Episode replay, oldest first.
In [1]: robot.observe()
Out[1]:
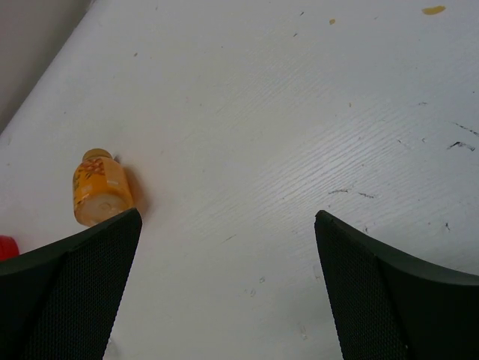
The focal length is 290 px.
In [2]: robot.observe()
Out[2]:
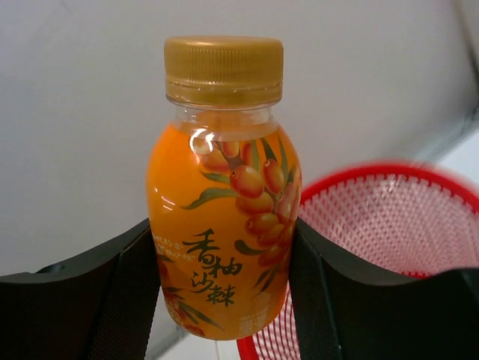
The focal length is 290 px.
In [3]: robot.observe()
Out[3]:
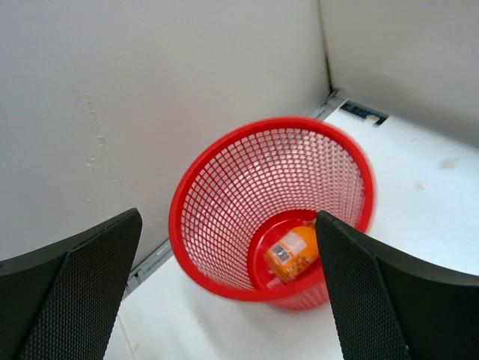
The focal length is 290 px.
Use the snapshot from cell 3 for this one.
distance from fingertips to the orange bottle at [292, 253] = 13.3 inches.
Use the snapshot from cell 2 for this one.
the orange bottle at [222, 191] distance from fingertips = 2.5 inches.
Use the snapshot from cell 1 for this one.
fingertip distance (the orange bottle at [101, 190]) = 9.1 inches.
